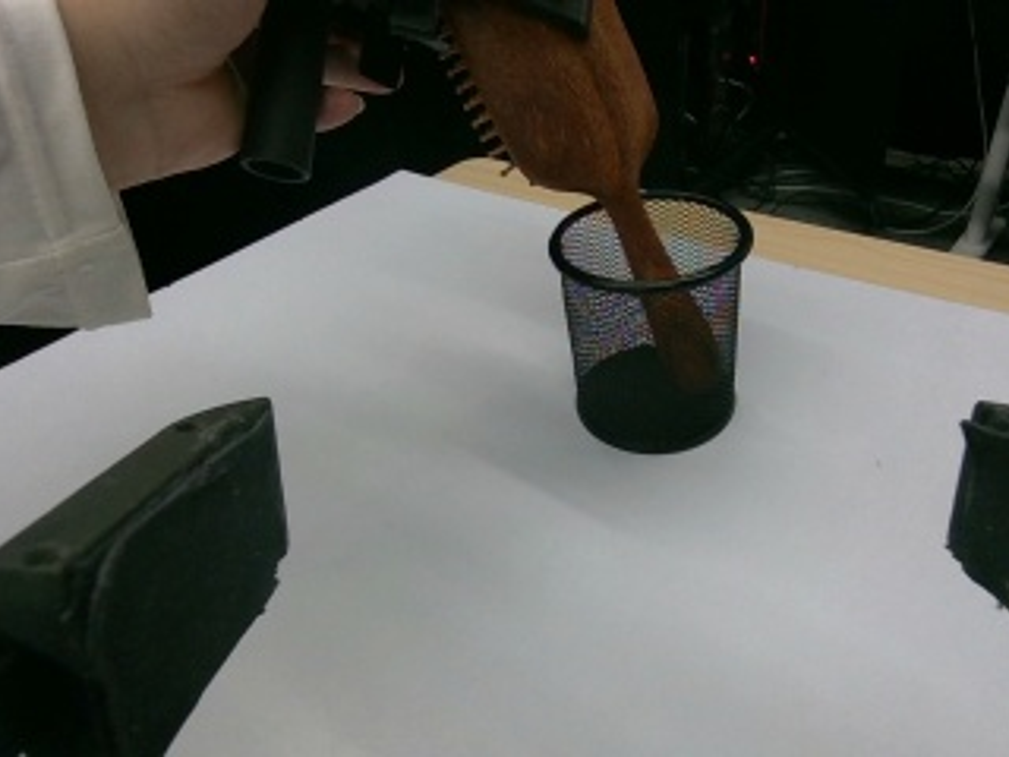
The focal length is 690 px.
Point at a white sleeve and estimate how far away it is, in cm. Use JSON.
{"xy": [11, 238], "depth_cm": 21.1}
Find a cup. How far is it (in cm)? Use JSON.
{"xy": [651, 414], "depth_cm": 32.3}
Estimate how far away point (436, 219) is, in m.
0.573
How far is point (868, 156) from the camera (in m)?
1.685
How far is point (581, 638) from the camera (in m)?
0.264
